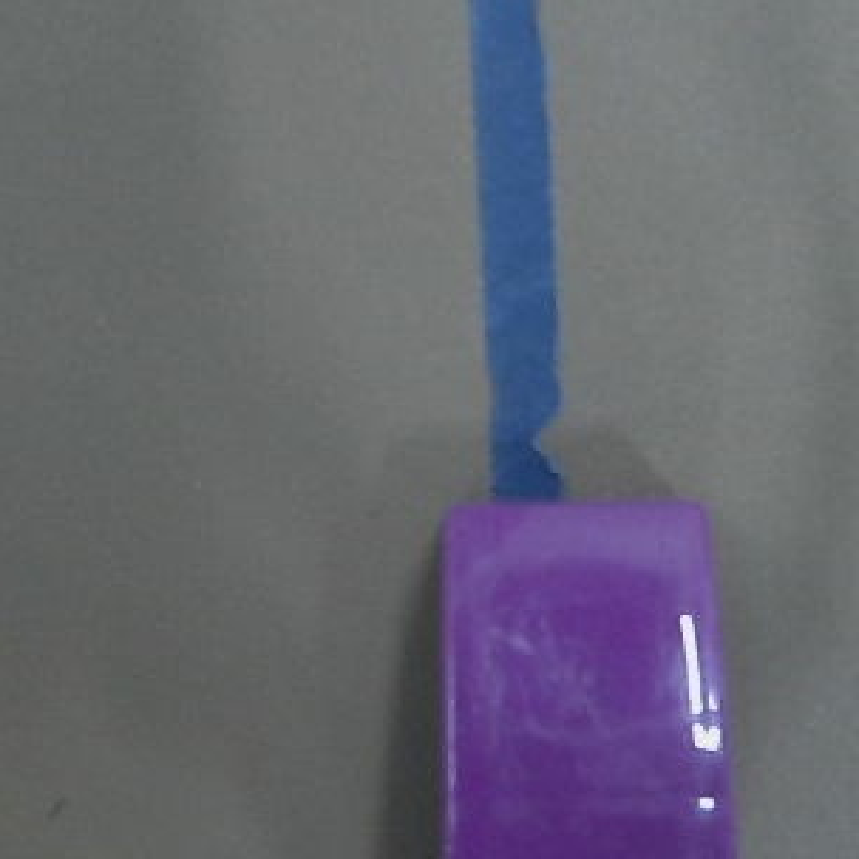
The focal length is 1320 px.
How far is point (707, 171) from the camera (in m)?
0.176
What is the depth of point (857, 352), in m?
0.176
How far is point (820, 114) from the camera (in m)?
0.176
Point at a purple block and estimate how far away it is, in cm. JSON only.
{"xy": [588, 812], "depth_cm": 14.5}
